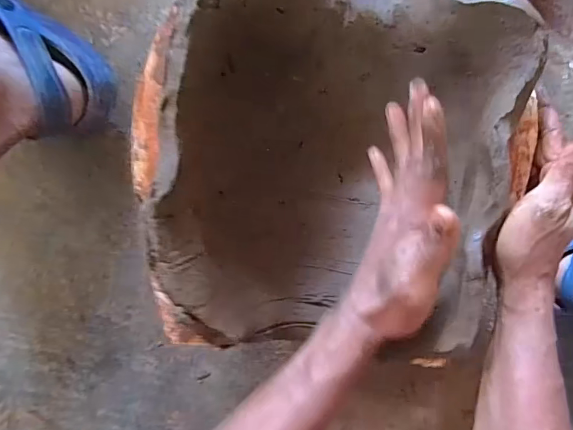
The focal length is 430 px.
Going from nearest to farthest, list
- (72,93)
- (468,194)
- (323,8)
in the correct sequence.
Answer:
(468,194), (323,8), (72,93)

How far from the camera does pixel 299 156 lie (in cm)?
43.7

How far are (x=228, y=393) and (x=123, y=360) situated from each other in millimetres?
109

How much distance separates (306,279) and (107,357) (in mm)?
217

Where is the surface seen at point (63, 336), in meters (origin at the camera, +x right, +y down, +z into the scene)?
(-0.212, 0.119, 0.476)

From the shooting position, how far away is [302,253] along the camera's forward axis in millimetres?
433

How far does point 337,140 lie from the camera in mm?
442

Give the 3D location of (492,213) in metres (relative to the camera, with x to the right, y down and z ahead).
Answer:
(0.158, -0.001, 0.307)

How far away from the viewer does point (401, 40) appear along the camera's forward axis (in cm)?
38.9

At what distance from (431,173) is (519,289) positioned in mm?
123

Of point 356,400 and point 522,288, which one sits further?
point 356,400

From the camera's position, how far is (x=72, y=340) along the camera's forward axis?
1.565ft

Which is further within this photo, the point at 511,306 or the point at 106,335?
the point at 106,335

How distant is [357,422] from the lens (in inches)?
18.23

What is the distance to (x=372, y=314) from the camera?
29.8 cm

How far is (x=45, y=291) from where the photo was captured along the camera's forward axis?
47.8cm

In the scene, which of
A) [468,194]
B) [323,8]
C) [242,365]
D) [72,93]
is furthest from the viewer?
[242,365]

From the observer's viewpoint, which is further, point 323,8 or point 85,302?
point 85,302

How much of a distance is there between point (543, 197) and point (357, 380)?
28.0 centimetres

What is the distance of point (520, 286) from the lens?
1.011 feet

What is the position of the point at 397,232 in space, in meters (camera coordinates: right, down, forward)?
(0.082, 0.013, 0.303)

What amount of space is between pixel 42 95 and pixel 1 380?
0.911ft

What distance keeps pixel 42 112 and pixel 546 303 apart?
0.443m
